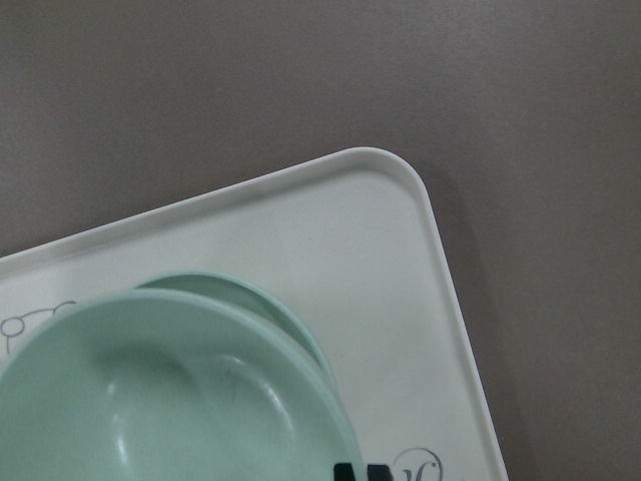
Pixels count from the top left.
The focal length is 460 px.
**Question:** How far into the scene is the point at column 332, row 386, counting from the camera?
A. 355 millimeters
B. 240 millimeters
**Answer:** B

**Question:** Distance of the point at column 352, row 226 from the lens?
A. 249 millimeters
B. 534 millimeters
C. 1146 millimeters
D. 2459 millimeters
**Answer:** A

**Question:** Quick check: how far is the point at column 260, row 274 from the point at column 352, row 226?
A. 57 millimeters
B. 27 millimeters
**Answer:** A

